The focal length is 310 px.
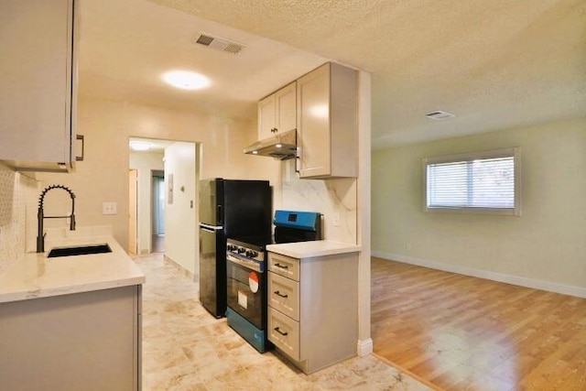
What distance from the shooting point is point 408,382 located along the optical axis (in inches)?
85.5

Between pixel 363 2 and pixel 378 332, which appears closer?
pixel 363 2

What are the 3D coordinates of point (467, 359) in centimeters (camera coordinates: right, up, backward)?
(143, -134, -250)

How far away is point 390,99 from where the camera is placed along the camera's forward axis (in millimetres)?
3400

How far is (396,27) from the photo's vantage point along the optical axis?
1.94 metres

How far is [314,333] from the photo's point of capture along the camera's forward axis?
2.29 m

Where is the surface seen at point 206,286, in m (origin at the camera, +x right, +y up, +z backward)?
(-0.99, -1.04, -3.50)

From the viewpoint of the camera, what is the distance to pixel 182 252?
17.4 ft

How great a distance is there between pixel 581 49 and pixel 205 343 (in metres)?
3.84

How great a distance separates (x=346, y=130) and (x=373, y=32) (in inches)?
29.7

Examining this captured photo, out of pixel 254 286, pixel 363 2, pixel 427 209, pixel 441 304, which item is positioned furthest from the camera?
pixel 427 209

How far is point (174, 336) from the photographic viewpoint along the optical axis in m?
2.88

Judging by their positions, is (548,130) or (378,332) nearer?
(378,332)

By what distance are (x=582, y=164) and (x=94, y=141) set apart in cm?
603

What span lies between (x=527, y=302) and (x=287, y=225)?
3.28 m

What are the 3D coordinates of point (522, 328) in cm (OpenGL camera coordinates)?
(234, -135, -311)

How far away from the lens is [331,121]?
8.00 feet

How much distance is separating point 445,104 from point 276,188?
2.21 meters

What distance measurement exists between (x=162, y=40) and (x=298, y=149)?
4.34ft

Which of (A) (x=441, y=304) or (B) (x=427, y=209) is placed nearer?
(A) (x=441, y=304)

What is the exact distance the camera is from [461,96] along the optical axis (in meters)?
3.28

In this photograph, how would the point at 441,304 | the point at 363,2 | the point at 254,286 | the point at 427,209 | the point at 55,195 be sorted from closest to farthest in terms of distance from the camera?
the point at 363,2 → the point at 254,286 → the point at 55,195 → the point at 441,304 → the point at 427,209

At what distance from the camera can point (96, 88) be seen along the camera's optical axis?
2982 mm
